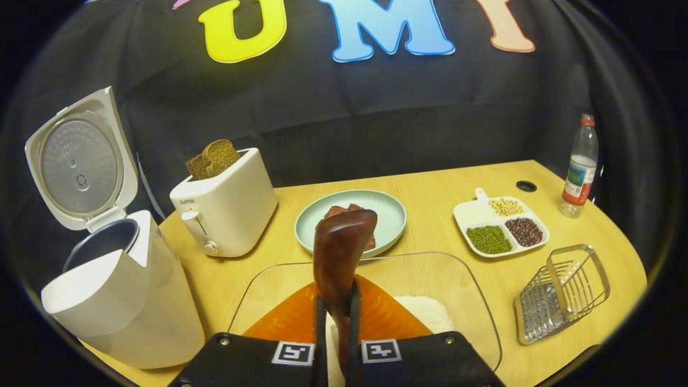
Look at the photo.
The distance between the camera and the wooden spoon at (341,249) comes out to 94 millimetres.
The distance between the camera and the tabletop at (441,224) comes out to 380 millimetres.
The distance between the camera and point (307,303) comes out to 108 millimetres.
